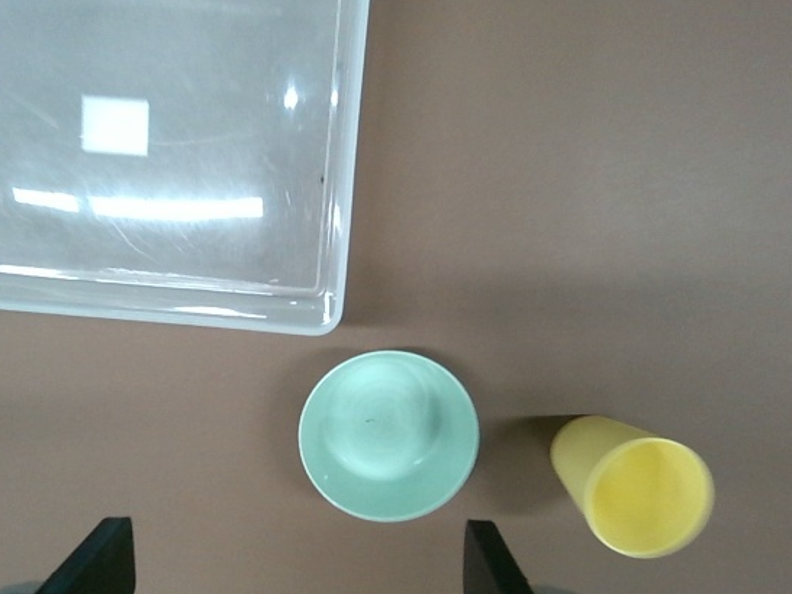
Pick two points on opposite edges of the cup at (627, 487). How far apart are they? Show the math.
Physical span ≈ 7.7 cm
Opposite edges: (607, 544), (647, 432)
Span in pixels = √((647 - 607)² + (544 - 432)²) = 119 px
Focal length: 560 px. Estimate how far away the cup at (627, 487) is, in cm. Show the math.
Depth = focal length × physical span / span in pixels = 560 × 7.7 / 119 = 36.2 cm
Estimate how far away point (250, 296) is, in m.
0.40
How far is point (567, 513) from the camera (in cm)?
43.3
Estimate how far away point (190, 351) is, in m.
0.41
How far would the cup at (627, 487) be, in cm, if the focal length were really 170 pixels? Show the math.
Depth = focal length × physical span / span in pixels = 170 × 7.7 / 119 = 11.0 cm
